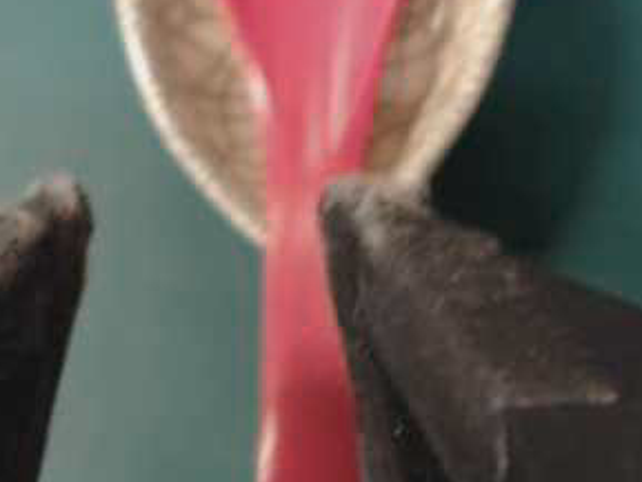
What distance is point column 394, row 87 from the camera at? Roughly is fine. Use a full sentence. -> From the lens, point column 394, row 87 is about 22 cm away.
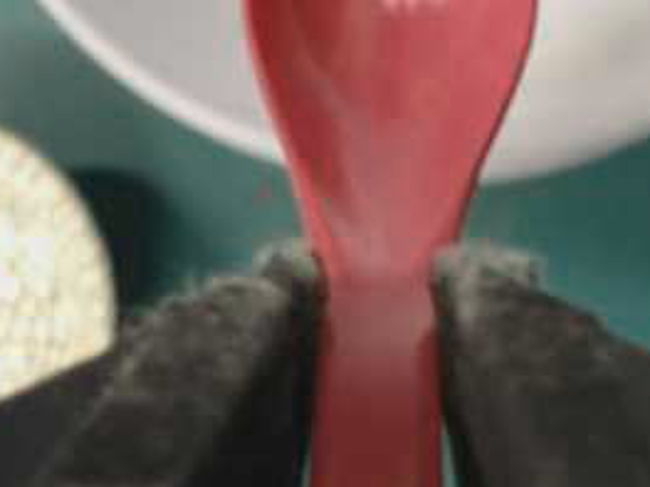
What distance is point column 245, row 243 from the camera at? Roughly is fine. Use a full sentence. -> From the lens, point column 245, row 243 is about 31 cm away.
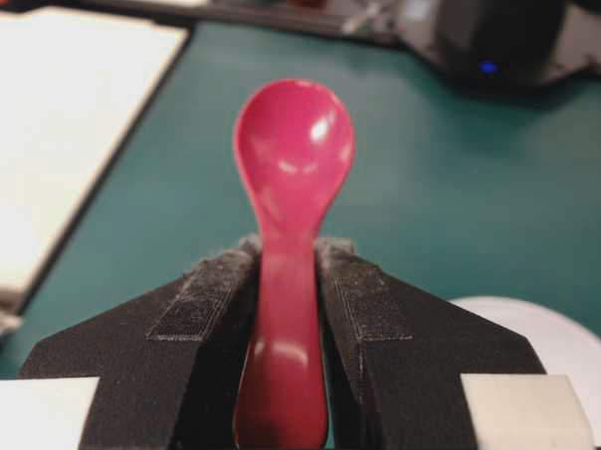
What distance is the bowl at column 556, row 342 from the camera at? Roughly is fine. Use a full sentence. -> From the lens, the bowl at column 556, row 342 is about 39 cm away.
